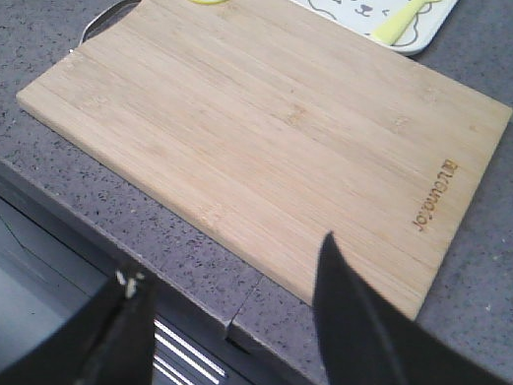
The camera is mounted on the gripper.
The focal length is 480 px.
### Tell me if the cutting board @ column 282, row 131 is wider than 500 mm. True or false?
false

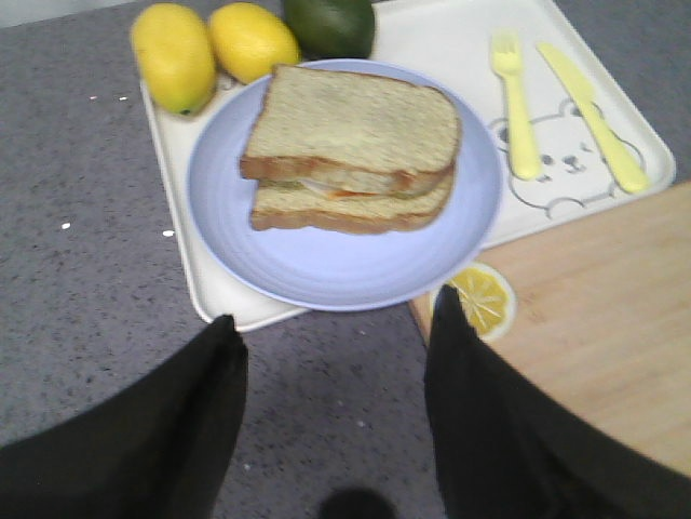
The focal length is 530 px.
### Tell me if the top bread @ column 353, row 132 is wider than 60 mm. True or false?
true

